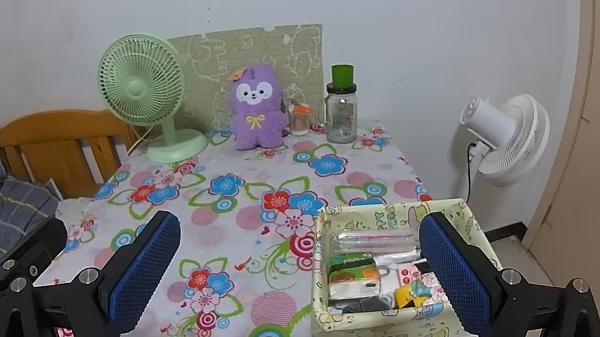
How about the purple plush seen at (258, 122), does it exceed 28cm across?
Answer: No.
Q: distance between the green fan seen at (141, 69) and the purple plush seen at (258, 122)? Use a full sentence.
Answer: A straight line from the green fan seen at (141, 69) to the purple plush seen at (258, 122) would be 30.3cm long.
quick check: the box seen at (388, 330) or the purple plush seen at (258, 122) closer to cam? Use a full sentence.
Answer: The nearer to the camera, of the box seen at (388, 330) and the purple plush seen at (258, 122), is the box.
